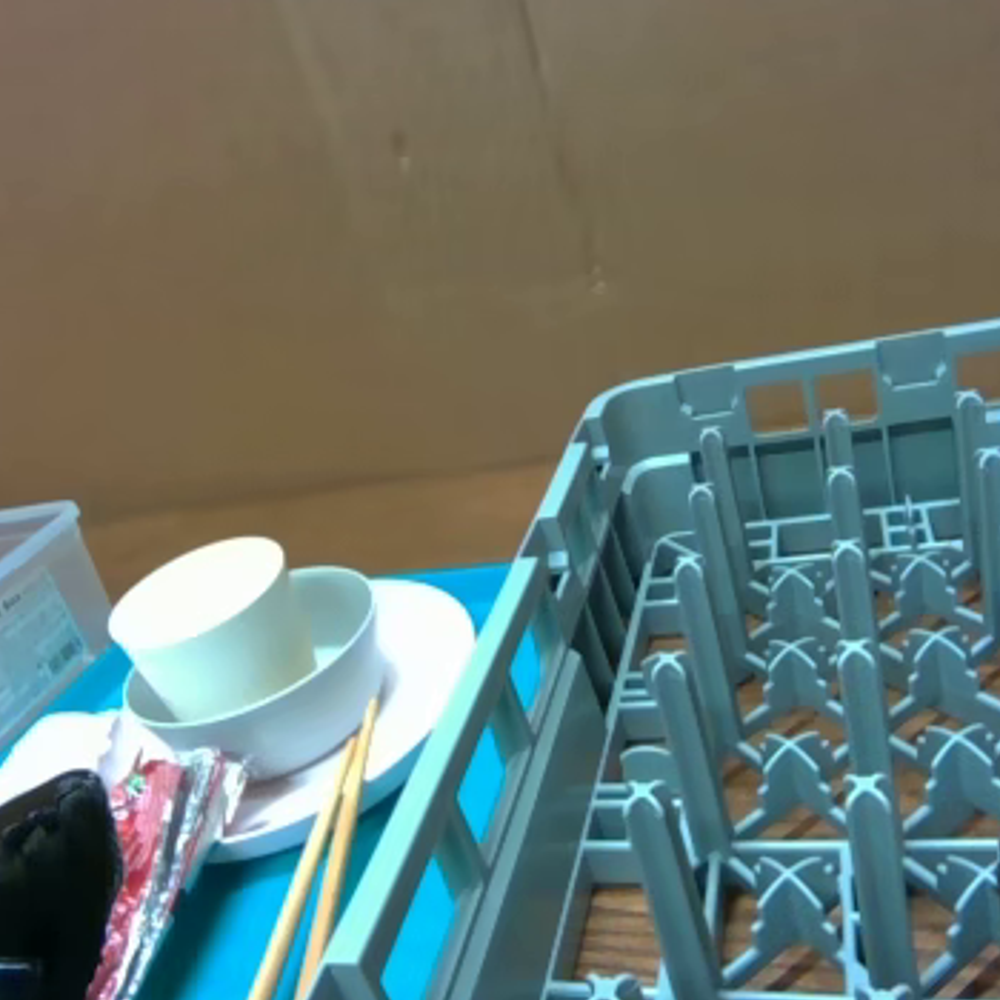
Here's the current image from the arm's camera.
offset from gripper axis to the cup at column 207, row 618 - 0.140 m to the left / 0.131 m down.
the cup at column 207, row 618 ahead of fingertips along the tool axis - 0.241 m.
